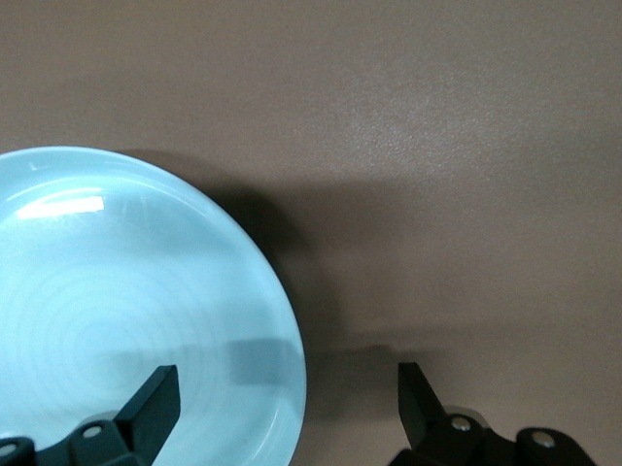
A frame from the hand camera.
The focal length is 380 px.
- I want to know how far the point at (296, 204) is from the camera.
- 15.9 cm
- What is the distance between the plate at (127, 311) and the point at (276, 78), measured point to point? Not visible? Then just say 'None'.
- 12.1 cm
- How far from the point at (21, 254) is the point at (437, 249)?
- 18.3 cm
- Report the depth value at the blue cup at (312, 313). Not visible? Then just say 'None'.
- None
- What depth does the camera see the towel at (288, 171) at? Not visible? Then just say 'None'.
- None
